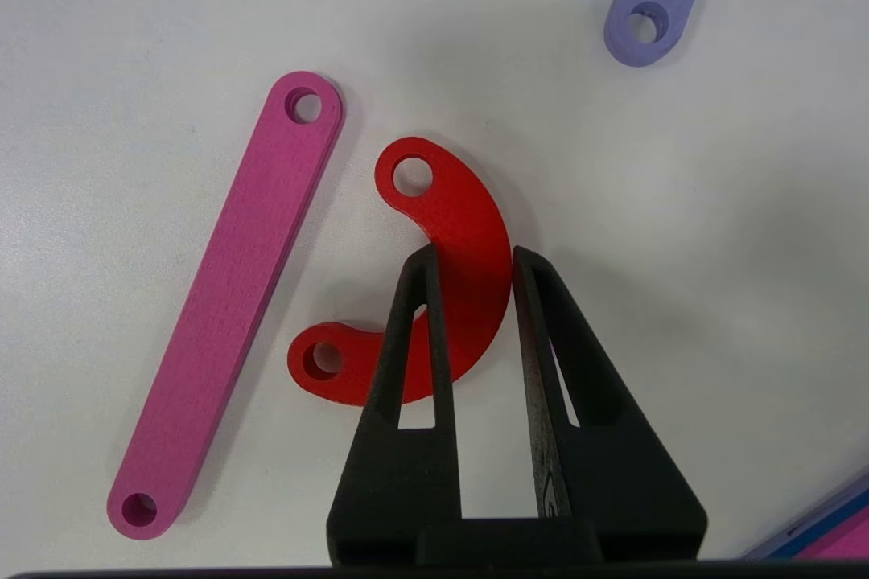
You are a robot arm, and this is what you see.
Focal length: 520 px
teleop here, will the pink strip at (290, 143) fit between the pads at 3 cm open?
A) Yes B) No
A
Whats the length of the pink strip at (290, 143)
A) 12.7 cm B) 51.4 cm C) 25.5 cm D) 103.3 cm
A
